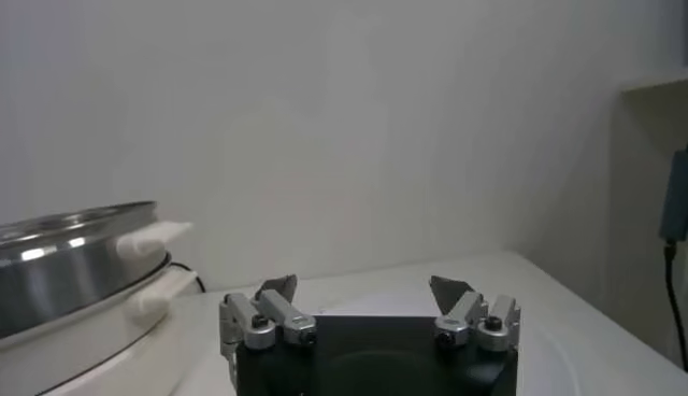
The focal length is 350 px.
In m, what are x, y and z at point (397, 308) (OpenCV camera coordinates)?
(0.076, 0.167, 0.541)

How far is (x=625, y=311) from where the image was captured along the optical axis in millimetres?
735

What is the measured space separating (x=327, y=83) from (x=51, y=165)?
1.905 ft

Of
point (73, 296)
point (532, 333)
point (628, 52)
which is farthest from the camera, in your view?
point (628, 52)

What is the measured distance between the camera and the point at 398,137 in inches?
26.34

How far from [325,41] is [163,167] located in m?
0.396

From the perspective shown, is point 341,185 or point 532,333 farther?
point 341,185

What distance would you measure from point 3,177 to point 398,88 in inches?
31.91

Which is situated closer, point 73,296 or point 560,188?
point 73,296

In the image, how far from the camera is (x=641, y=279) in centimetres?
72.1

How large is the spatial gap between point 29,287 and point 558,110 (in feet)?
2.609

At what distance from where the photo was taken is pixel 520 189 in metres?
0.688

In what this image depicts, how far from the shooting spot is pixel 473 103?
658mm

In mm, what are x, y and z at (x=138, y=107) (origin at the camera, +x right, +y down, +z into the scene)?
(-406, -179, 675)

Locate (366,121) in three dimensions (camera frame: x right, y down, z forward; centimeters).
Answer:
(3.4, -14.8, 66.3)

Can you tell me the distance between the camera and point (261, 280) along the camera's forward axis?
0.721 m

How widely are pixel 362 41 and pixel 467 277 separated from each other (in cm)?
45.8

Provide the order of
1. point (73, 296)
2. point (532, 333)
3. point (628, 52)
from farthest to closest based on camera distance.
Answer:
point (628, 52) > point (532, 333) > point (73, 296)

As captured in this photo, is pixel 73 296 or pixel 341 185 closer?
pixel 73 296

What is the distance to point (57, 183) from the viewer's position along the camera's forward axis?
707mm

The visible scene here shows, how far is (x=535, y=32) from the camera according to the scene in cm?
63.6

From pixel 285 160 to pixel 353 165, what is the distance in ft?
0.429

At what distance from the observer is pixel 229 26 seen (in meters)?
0.643
